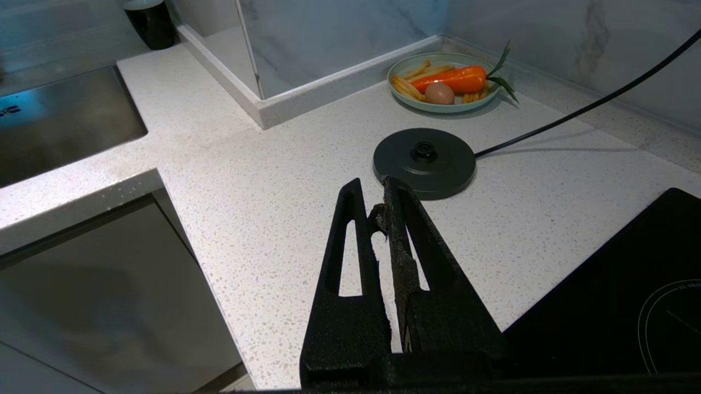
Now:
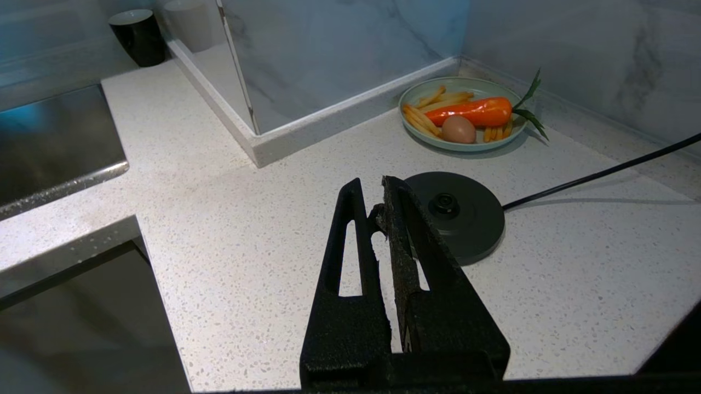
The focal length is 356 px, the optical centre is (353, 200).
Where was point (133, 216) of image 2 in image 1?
[155, 169]
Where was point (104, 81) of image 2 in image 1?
[119, 62]
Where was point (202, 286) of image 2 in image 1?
[218, 219]
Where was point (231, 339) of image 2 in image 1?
[244, 255]
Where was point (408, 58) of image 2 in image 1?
[395, 34]
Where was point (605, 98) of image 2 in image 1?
[565, 64]
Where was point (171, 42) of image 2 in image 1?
[180, 27]
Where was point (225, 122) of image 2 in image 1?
[232, 93]
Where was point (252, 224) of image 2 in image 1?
[259, 172]
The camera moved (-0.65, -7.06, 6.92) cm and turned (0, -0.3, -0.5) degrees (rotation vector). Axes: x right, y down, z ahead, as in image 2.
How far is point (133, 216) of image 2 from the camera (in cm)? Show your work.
In image 1: (155, 169)
Lens distortion: small
With the camera's turn undone = (155, 169) rotated by (0, 0.3, 0.5) degrees = (158, 167)
Parallax in y = 167 - 216 = -49 px
Pixels from centre = 167 - 200 = -33 px
Depth = (focal length × move down - pixels from centre × move ahead) / parallax = (356 × (-7.06) - (-33) × 6.92) / (-49) = (-2513.36 - (-228.36)) / (-49) = -2285 / (-49) = 46.6 cm
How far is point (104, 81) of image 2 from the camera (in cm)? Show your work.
In image 1: (119, 62)
Lens distortion: small
With the camera's turn undone = (119, 62) rotated by (0, 0.3, 0.5) degrees = (123, 60)
Parallax in y = 60 - 81 = -21 px
Pixels from centre = 60 - 200 = -140 px
Depth = (focal length × move down - pixels from centre × move ahead) / parallax = (356 × (-7.06) - (-140) × 6.92) / (-21) = (-2513.36 - (-968.8)) / (-21) = -1544.56 / (-21) = 73.6 cm
